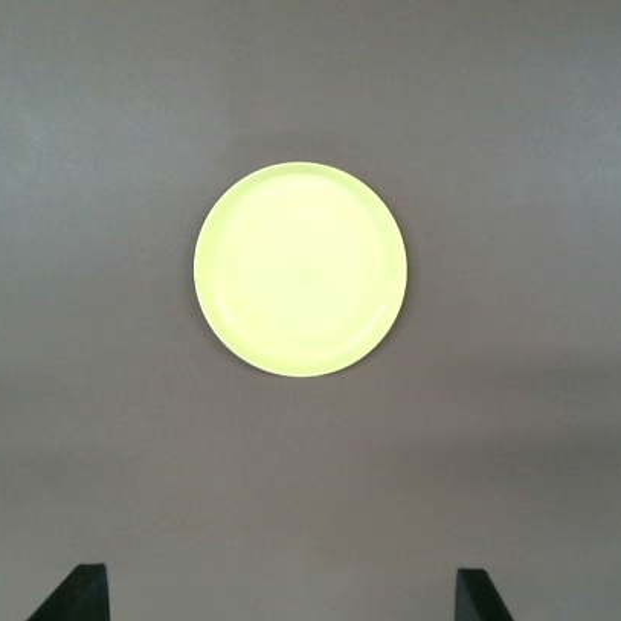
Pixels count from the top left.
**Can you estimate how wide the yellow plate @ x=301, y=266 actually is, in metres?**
Approx. 0.187 m

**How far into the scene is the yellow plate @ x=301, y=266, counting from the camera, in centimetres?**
Approx. 52.6 cm

